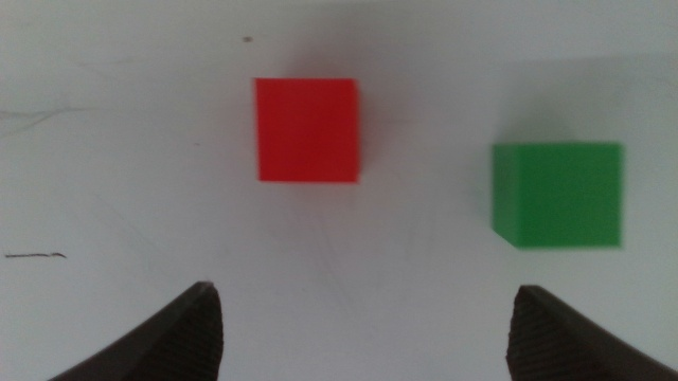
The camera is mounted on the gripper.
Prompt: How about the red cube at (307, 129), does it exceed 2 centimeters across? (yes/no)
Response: Yes.

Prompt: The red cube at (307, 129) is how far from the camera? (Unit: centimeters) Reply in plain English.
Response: Looking through the camera, the red cube at (307, 129) is about 22.6 centimeters away.

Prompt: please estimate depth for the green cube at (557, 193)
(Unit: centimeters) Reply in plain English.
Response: Looking through the camera, the green cube at (557, 193) is about 22.7 centimeters away.

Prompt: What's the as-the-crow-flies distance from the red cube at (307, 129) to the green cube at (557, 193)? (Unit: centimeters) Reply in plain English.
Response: Measured point to point, the red cube at (307, 129) and the green cube at (557, 193) are 12.2 centimeters apart.

